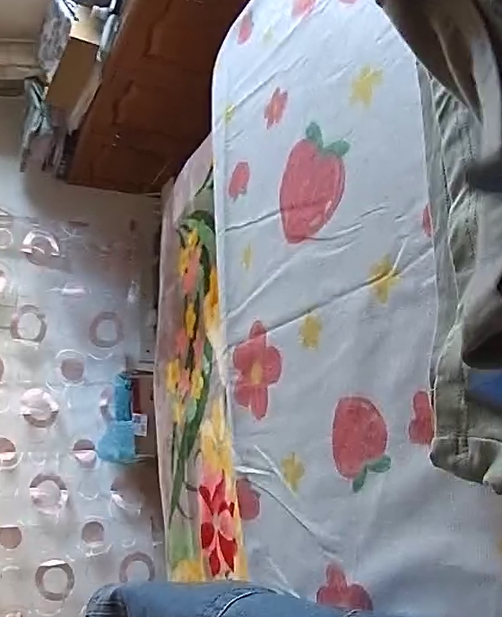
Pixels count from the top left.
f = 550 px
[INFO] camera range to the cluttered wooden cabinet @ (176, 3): 148 centimetres.
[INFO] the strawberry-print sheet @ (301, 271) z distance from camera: 36 centimetres.
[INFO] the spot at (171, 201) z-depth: 163 centimetres.
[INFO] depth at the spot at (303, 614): 22 centimetres.
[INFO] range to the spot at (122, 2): 166 centimetres.
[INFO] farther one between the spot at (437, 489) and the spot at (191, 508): The spot at (191, 508).
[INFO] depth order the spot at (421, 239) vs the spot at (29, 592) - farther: The spot at (29, 592).
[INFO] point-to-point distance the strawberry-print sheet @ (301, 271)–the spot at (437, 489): 17 centimetres.
